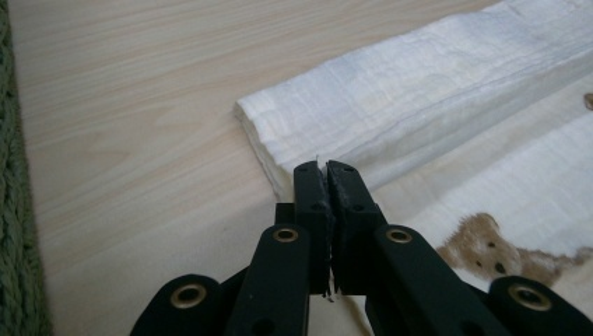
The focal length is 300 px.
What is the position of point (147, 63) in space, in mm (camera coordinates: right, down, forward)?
(-100, -70, 205)

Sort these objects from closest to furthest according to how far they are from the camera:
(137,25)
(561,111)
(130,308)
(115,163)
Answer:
(130,308), (115,163), (561,111), (137,25)

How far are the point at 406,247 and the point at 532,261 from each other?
0.097 meters

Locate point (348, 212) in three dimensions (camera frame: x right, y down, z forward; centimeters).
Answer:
(1.4, 1.1, 7.7)

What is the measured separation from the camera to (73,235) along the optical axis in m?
0.139

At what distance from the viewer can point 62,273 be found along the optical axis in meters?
0.130

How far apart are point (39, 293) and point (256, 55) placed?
17.7 centimetres

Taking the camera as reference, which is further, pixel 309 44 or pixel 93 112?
pixel 309 44

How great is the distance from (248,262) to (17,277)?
3.59 inches

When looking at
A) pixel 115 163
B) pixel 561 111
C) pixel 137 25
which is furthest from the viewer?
pixel 137 25

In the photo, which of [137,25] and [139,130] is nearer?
[139,130]

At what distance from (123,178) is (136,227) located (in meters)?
0.030

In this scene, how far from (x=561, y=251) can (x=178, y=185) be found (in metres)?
0.187

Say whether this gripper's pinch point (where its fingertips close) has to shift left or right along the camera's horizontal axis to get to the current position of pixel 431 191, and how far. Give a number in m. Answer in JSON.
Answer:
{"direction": "right", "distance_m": 0.055}

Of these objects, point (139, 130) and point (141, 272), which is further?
point (139, 130)

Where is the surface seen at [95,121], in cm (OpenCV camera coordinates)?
(-11.7, -2.7, 17.6)

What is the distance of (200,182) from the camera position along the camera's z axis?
0.156 meters

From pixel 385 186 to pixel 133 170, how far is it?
130mm

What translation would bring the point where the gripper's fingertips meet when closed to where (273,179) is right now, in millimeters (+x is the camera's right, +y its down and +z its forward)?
(-21, 0, 38)

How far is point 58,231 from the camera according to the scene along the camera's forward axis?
0.140 meters

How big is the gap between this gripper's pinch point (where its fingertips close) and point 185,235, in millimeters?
72

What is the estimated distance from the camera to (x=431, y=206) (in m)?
0.139

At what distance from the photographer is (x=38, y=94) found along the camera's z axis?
0.611ft

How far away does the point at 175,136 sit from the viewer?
17.2 centimetres

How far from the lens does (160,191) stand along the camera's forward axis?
0.501 feet

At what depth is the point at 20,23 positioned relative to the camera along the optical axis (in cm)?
22.5

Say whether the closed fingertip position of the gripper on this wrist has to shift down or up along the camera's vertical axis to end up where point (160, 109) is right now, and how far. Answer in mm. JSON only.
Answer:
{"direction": "up", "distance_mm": 41}
